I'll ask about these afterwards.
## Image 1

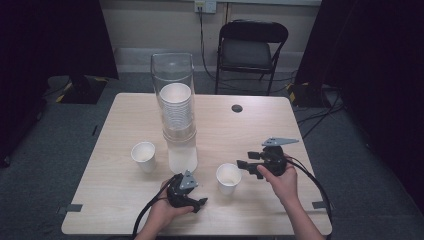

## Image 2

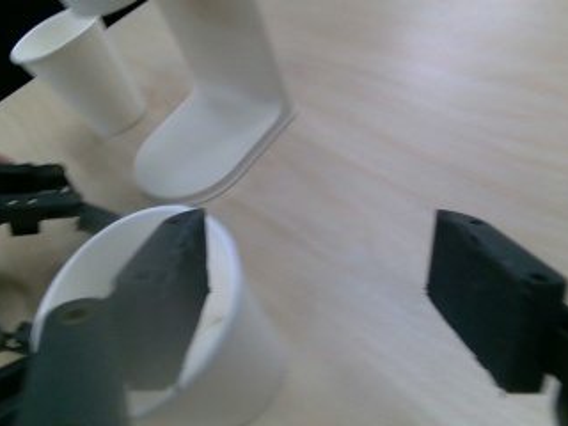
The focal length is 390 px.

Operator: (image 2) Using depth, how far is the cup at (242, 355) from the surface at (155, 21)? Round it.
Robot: ~20in
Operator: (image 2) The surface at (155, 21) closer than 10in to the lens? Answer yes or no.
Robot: no
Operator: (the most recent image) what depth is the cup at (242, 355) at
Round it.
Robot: ~6in
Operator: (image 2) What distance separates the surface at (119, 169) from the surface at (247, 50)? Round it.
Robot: ~6in
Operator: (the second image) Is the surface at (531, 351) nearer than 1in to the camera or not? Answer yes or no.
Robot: no
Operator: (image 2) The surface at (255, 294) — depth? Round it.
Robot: ~9in
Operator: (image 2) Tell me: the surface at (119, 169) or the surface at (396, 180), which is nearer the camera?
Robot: the surface at (396, 180)
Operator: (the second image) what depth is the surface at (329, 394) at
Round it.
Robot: ~7in
